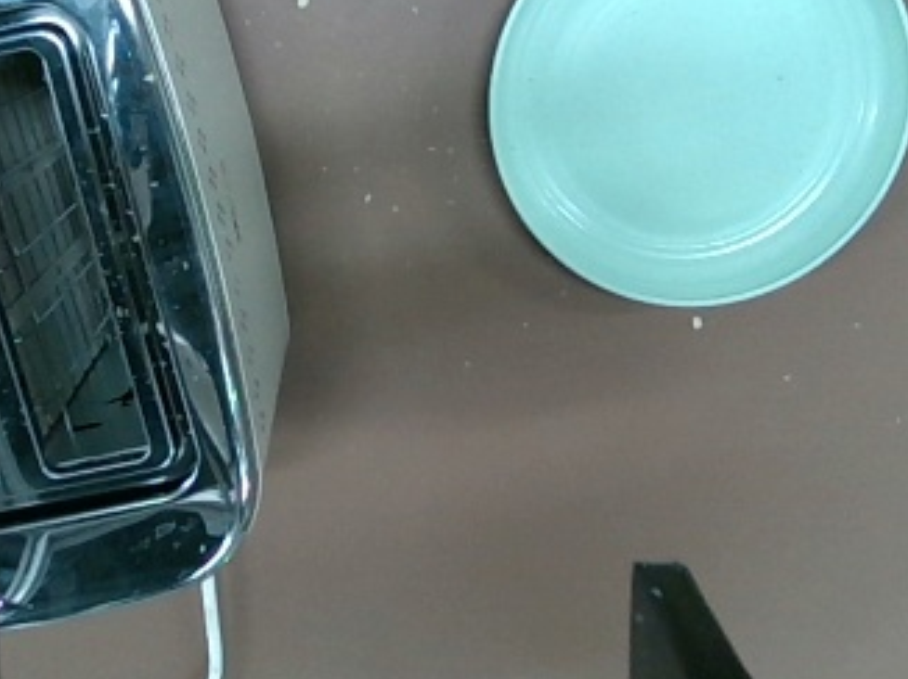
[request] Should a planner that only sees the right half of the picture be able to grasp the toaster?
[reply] no
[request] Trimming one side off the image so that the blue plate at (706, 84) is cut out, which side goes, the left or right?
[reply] right
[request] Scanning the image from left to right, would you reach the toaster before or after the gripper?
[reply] before
